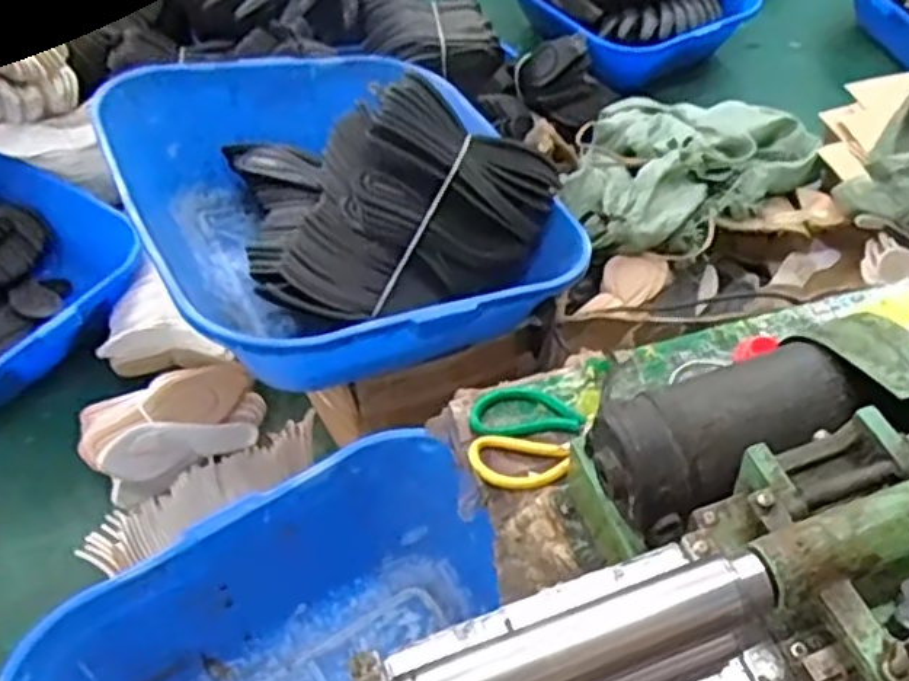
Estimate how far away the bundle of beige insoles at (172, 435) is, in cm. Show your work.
Opposite edges: (86, 464), (253, 380)
True size ≈ 28.1 cm
Apparent size = √((253 − 86)² + (464 − 380)²) = 187 px
Focal length ≈ 860 px
Distance from the camera = focal length × true size ÷ apparent size = 860 × 28.1 ÷ 187 = 129.2 cm
